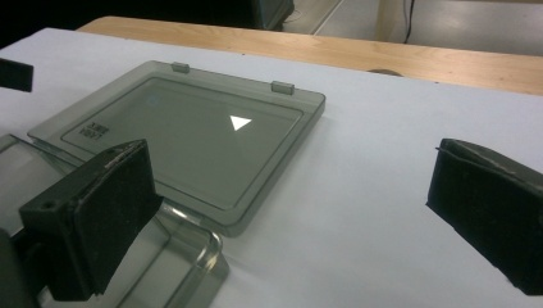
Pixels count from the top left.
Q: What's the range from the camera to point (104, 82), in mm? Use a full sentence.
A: The distance from the camera to point (104, 82) is 324 millimeters.
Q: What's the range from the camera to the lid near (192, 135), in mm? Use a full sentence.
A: The distance from the camera to the lid near (192, 135) is 237 millimeters.
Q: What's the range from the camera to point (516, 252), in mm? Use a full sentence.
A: The distance from the camera to point (516, 252) is 62 millimeters.
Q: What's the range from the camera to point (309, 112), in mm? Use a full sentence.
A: The distance from the camera to point (309, 112) is 238 millimeters.
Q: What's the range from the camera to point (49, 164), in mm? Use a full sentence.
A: The distance from the camera to point (49, 164) is 191 millimeters.
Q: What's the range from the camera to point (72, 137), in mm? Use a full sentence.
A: The distance from the camera to point (72, 137) is 257 millimeters.
